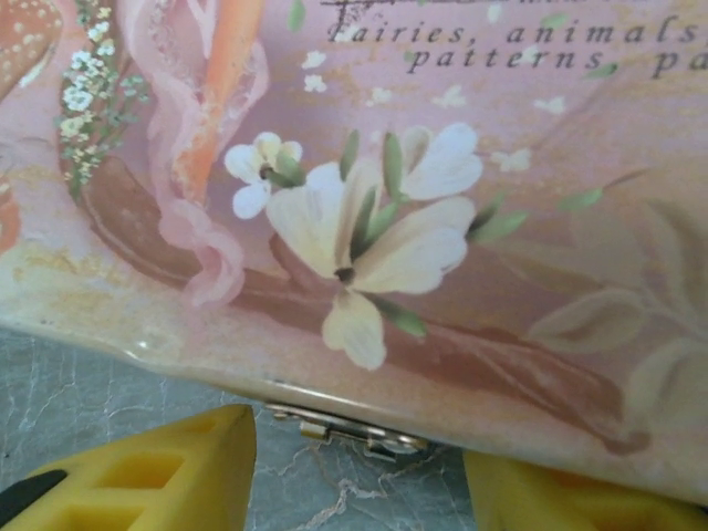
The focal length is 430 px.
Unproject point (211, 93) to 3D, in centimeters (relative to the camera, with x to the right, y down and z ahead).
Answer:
(-2.3, -2.6, 6.7)

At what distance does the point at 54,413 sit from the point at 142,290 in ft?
0.436

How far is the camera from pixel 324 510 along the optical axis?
12.8cm

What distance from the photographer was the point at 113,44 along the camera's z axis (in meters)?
0.074

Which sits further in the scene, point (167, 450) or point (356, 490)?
point (356, 490)

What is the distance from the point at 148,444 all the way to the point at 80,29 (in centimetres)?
7.3

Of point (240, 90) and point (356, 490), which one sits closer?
point (240, 90)

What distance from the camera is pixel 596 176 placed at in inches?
2.08

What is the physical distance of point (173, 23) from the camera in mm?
71

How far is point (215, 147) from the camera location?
65mm

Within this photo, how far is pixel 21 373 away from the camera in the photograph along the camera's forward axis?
6.49 inches

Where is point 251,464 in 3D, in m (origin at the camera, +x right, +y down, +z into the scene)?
(-0.023, 0.043, 0.092)

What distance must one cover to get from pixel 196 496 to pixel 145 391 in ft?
0.337

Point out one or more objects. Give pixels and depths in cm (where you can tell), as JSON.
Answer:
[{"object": "pink tin", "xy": [443, 220], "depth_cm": 5.6}, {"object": "small brassy clasp", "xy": [354, 429]}]

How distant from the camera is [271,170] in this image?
0.206 ft

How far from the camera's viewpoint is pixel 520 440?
0.051 m
